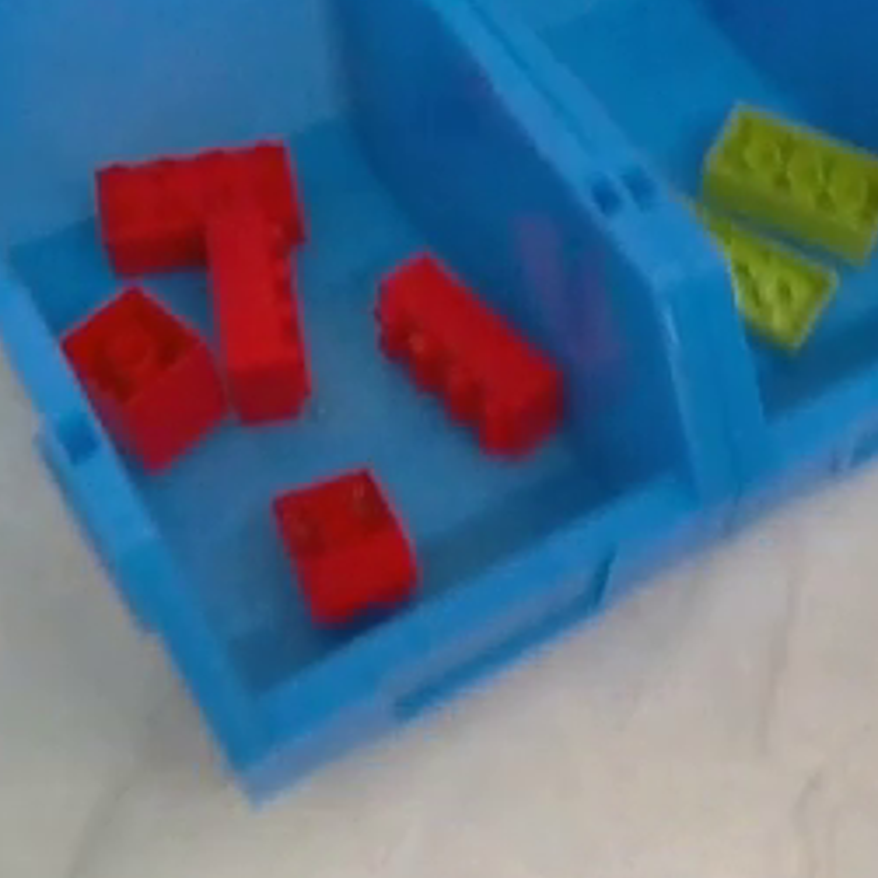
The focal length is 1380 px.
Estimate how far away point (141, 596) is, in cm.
30.1
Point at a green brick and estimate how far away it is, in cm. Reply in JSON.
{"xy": [806, 187], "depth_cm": 47.2}
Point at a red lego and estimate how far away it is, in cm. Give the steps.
Pixel: (145, 365)
Edge pixels: (98, 309), (199, 443)
Apparent span = sqrt((199 - 98)^2 + (443 - 309)^2) = 168 px
Actual span: about 4.9 cm
Distance from the camera = focal length * actual span / apparent span = 1380 * 4.9 / 168 = 40.3 cm
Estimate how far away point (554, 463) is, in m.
0.437
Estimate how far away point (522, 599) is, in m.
0.358
